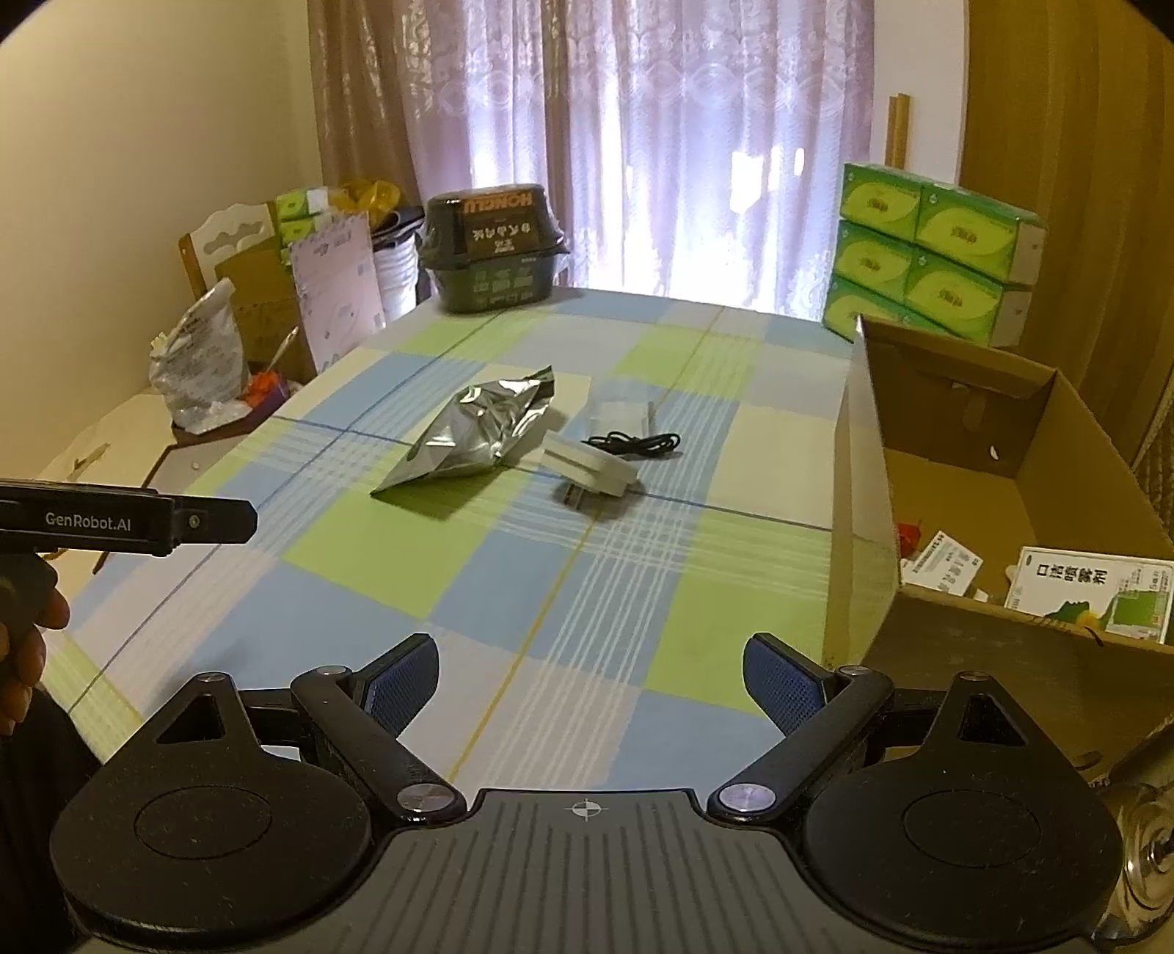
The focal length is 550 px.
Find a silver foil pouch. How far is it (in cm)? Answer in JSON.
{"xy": [483, 422], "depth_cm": 46.1}
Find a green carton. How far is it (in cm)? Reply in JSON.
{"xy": [878, 197], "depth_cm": 53.0}
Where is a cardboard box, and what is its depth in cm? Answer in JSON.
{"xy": [960, 439], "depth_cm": 43.4}
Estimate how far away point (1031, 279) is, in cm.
43.2
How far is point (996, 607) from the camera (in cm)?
17.0
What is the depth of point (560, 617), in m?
0.345
